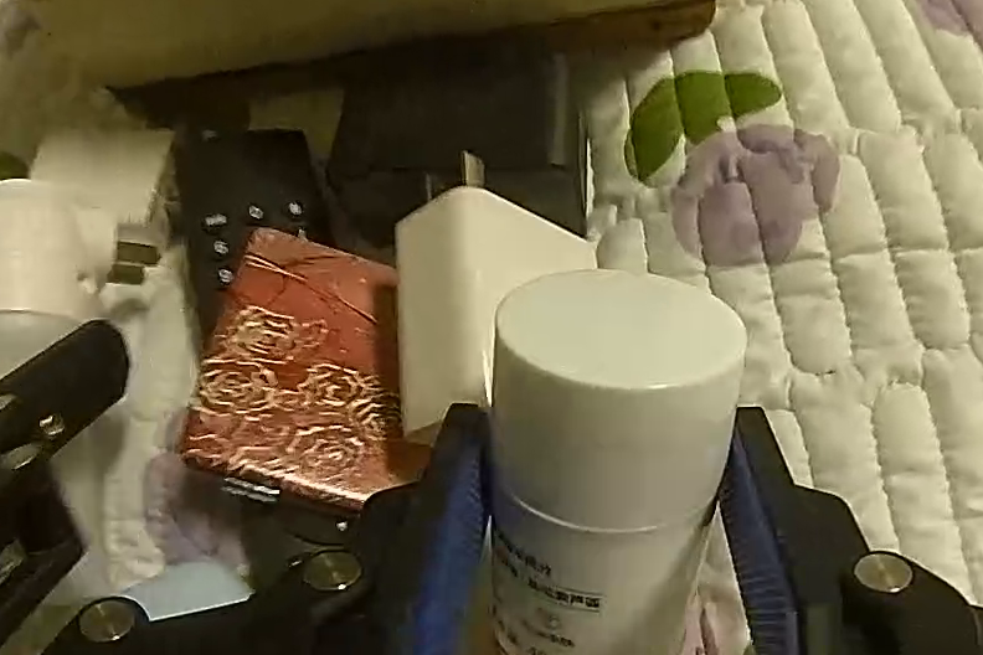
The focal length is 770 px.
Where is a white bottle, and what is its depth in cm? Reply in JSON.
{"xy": [608, 463], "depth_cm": 8.9}
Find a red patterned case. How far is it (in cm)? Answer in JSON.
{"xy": [298, 376], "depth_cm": 15.9}
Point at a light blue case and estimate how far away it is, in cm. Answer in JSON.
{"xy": [186, 593], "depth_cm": 13.3}
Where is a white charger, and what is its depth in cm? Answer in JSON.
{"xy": [472, 289], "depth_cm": 15.2}
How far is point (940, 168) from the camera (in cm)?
18.3
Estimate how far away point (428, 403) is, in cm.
14.6
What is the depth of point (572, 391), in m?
0.088
